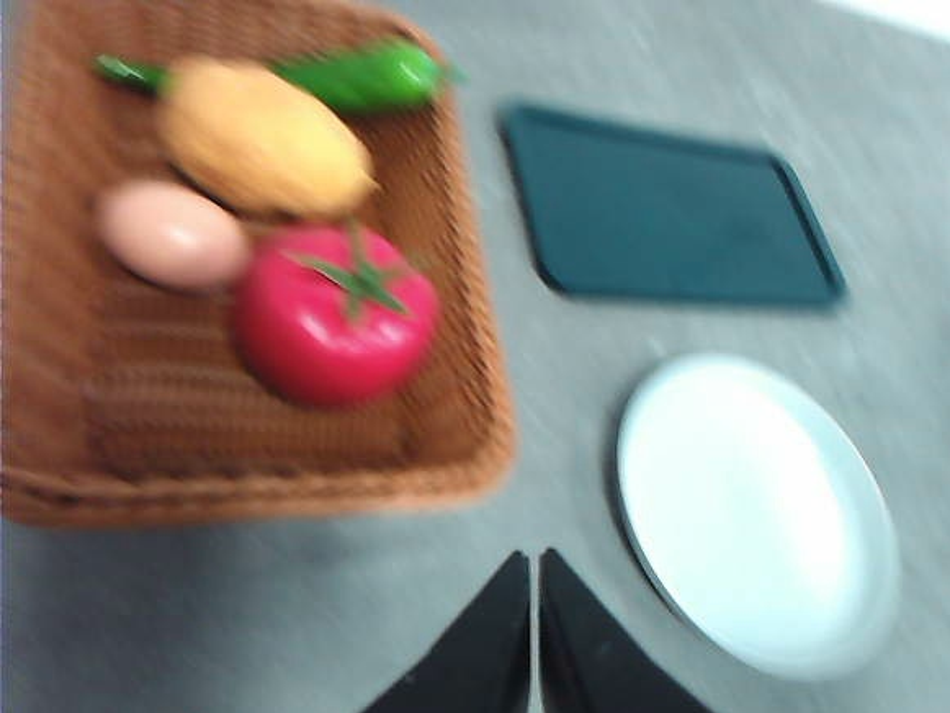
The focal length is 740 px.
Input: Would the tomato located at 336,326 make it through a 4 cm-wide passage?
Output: no
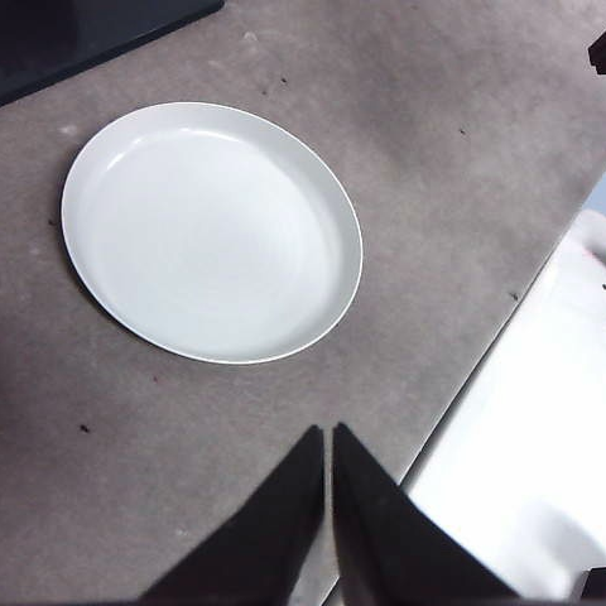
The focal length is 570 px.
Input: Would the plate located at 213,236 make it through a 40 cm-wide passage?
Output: yes
